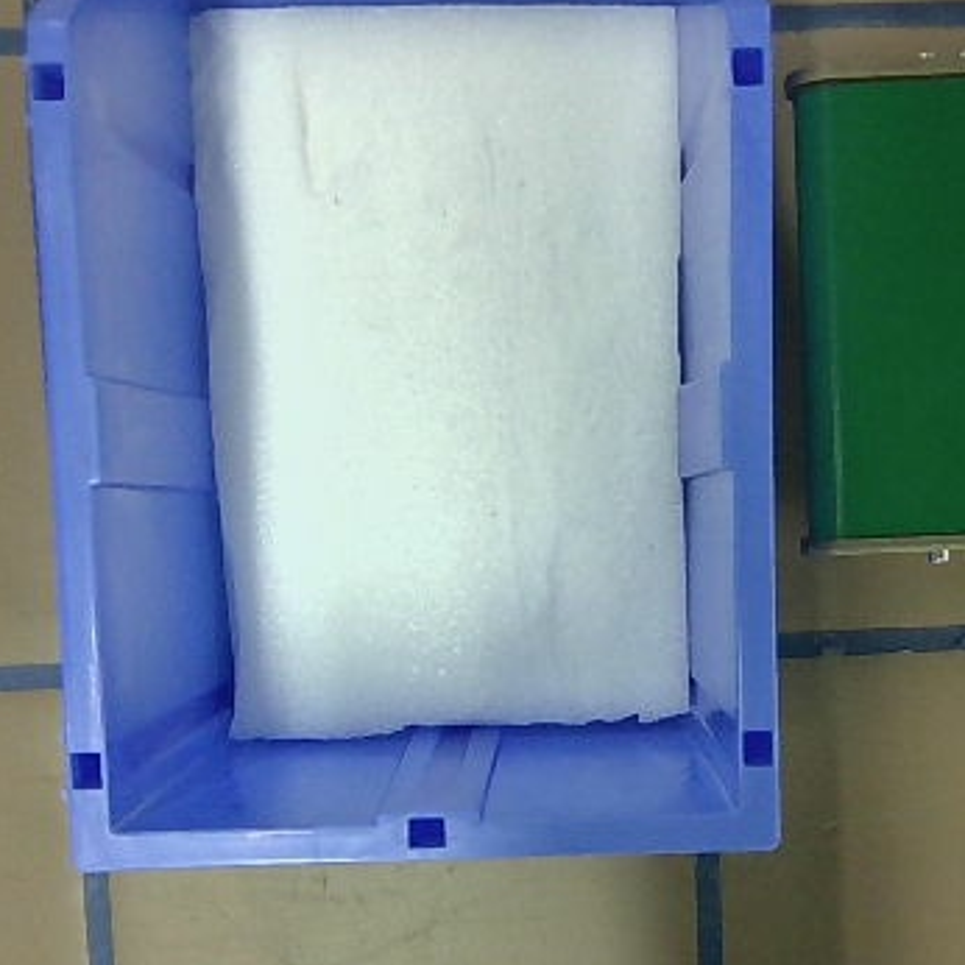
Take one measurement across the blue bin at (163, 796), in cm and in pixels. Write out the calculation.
True span ≈ 20.2 cm
Edges: (48, 395), (770, 389)
Span in pixels = √((770 − 48)² + (395 − 389)²) = 722 px
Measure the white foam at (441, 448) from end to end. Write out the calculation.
True span ≈ 25.4 cm
Edges: (433, 9), (446, 720)
Span in pixels = √((446 − 433)² + (720 − 9)²) = 711 px
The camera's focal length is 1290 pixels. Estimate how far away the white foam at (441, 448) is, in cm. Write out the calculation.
Distance from the camera = focal length × true span / span in pixels = 1290 × 25.4 / 711 = 46.1 cm
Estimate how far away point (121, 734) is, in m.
0.379
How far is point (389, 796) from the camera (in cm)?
39.2
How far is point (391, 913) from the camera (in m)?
0.513
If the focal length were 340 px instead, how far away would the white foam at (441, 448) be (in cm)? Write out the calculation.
Distance from the camera = focal length × true span / span in pixels = 340 × 25.4 / 711 = 12.1 cm
